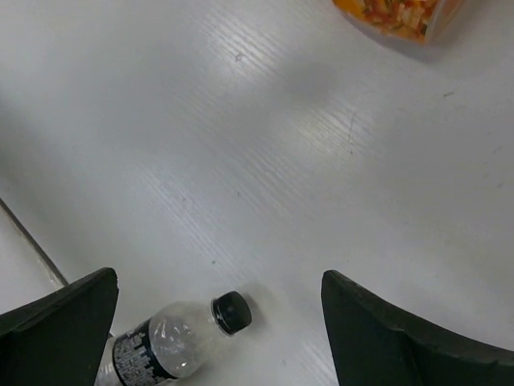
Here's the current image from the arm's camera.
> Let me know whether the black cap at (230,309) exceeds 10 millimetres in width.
Yep.
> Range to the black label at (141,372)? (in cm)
It's roughly 29 centimetres from the lens.
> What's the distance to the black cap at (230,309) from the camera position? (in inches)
The black cap at (230,309) sits about 11 inches away.
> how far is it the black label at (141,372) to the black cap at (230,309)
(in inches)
My estimate is 3 inches.
